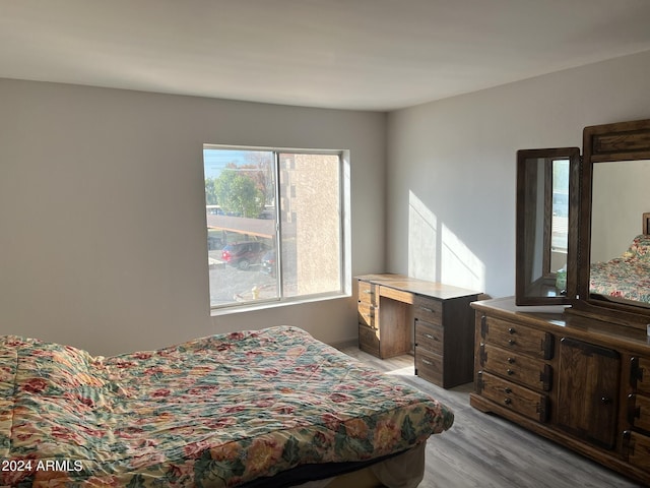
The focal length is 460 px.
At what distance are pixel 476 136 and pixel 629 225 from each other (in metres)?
1.54

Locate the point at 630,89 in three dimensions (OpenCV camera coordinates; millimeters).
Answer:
(1959, -987, 2975)

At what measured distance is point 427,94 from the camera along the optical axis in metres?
4.09

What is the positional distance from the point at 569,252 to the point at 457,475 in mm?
1640

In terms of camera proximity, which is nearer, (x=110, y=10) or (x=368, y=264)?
(x=110, y=10)

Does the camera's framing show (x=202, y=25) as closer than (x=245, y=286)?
Yes

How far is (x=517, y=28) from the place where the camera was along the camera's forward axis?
7.94ft

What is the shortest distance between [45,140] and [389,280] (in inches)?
127

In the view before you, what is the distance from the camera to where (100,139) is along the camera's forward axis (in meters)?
3.68

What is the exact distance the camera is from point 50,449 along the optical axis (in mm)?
1639

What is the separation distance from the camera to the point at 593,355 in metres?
2.69

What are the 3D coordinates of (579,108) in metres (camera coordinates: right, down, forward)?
(1.79, -0.96, 3.27)

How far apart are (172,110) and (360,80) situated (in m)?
1.62

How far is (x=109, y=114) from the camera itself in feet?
12.1

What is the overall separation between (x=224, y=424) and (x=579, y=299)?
245 cm

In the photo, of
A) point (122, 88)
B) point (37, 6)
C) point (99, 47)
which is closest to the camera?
point (37, 6)

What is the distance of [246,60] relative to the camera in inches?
115

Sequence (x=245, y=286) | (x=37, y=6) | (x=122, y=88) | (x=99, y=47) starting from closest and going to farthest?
(x=37, y=6) → (x=99, y=47) → (x=122, y=88) → (x=245, y=286)

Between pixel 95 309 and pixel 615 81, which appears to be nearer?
pixel 615 81

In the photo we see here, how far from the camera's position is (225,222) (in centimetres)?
439

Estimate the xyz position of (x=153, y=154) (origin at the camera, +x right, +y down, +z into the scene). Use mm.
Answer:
(-1436, -754, 3891)

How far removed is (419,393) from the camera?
238cm

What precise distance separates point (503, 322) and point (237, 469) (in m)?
2.17
